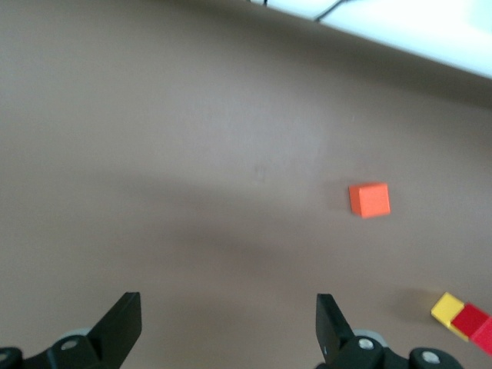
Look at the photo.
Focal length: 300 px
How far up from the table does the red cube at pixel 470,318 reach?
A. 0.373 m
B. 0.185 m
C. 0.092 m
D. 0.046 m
C

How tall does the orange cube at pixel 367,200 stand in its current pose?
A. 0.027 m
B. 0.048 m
B

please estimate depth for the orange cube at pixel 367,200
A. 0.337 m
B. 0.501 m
B

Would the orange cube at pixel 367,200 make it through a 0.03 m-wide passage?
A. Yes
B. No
B

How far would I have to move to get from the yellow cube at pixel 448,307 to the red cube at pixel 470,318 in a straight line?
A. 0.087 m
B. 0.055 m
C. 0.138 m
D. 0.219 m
B

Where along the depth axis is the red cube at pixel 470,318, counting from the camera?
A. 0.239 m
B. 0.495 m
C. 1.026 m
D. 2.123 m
B

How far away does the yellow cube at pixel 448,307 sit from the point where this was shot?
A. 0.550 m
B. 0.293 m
A

